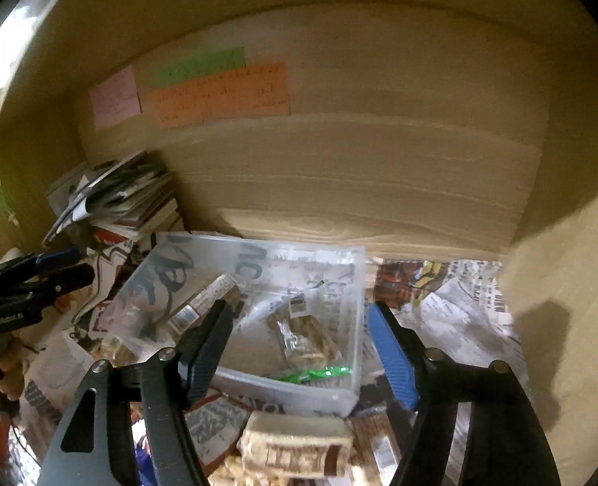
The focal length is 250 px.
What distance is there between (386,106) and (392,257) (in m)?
0.203

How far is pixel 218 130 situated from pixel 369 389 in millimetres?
344

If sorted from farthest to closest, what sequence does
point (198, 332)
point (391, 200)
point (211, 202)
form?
point (211, 202)
point (391, 200)
point (198, 332)

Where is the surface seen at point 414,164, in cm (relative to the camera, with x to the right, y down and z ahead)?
(13.1, -8.9, 24.8)

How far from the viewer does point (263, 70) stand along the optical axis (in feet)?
0.736

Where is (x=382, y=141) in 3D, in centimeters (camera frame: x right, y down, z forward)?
(9.1, -11.2, 24.5)

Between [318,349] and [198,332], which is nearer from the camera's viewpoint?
[198,332]

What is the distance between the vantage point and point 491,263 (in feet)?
0.910

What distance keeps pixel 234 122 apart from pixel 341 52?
153mm

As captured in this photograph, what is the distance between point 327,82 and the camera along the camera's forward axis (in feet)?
0.719

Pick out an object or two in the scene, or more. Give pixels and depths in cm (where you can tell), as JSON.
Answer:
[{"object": "slim snack bar", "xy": [204, 299], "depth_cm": 25.8}, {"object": "clear plastic bin", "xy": [348, 395]}, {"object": "green-wrapped snack pack", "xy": [306, 345], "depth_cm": 19.8}]

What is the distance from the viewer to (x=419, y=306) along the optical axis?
11.10 inches

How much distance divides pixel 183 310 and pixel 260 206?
0.176 m

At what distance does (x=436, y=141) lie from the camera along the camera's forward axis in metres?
0.223

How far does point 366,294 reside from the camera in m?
0.304

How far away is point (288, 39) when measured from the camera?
0.641 ft

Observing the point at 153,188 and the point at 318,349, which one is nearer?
the point at 318,349

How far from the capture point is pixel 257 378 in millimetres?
155
